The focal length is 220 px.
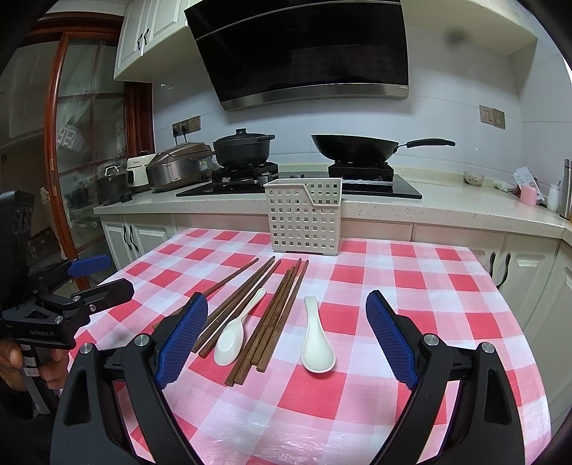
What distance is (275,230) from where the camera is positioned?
0.460m

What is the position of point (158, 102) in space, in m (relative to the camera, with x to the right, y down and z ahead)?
(-0.944, -0.984, 1.190)

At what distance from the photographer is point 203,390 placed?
0.582ft

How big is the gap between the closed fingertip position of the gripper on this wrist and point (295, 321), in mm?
167

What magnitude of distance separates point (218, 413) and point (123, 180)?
3.952ft

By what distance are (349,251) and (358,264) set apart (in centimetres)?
5.6

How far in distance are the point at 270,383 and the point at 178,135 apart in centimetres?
150.3

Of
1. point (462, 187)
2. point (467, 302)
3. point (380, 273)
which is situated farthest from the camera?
point (462, 187)

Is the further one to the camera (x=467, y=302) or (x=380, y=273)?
(x=380, y=273)

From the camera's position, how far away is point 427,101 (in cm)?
73.2

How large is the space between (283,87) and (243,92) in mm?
202

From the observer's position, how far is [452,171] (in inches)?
32.11

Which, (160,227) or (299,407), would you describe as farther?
(160,227)

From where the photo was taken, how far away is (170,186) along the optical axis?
0.928m

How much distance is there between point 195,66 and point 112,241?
119.7cm

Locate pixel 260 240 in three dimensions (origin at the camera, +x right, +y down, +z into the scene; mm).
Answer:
(-68, 9, 553)

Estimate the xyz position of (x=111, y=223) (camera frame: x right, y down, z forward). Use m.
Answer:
(-0.970, -0.070, 0.927)

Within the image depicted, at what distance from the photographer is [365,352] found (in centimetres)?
21.6

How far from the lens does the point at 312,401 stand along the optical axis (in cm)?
16.6

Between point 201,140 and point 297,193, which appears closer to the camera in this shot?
point 297,193

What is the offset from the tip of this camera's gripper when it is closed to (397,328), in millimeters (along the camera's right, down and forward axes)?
(47, 3, -48)

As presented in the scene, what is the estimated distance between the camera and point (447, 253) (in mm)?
400

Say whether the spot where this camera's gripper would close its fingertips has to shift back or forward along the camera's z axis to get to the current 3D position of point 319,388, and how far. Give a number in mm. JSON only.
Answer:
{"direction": "forward", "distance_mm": 50}

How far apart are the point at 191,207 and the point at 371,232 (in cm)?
51.9

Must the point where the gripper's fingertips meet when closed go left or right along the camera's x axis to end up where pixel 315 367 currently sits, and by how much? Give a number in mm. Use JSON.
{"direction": "right", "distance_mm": 28}

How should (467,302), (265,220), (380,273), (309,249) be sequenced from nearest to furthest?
(467,302), (380,273), (309,249), (265,220)

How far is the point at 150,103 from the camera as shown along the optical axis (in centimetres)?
120.2
